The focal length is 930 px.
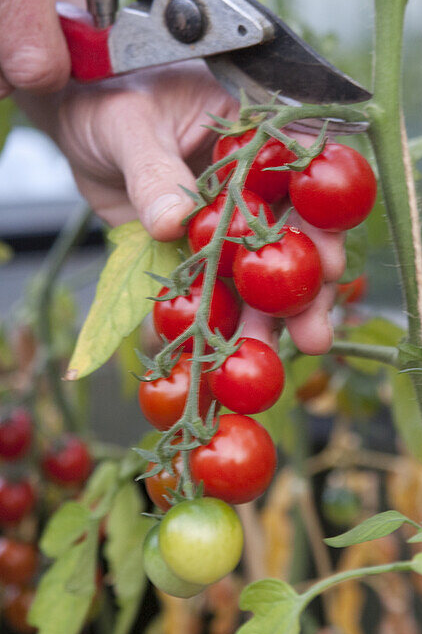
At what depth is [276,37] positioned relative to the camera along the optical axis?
480 millimetres

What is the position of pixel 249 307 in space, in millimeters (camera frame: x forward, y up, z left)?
(463, 5, -19)

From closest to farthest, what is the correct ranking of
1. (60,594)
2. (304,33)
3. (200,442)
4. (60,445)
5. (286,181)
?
(200,442) < (286,181) < (60,594) < (304,33) < (60,445)

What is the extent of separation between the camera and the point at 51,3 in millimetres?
555

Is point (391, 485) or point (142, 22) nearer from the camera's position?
point (142, 22)

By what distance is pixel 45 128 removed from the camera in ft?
2.17

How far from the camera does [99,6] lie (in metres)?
0.55

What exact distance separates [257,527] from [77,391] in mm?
313

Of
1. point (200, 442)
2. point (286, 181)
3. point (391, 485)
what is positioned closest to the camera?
point (200, 442)

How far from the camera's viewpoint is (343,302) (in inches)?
28.6

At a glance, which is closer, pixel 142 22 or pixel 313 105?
pixel 313 105

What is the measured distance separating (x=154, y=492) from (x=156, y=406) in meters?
0.04

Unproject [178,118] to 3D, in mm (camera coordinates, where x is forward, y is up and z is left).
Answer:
(552, 119, 19)

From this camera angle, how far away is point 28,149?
86.0 inches

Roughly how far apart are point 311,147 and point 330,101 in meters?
0.07

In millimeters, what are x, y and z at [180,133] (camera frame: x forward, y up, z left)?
(549, 109, 18)

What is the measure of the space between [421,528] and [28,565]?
711mm

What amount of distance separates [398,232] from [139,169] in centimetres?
14

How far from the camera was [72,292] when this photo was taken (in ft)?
3.78

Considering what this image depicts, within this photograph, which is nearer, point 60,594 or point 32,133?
point 60,594

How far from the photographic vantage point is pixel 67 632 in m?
0.54

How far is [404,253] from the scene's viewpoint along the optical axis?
17.5 inches

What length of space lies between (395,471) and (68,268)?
3.70ft
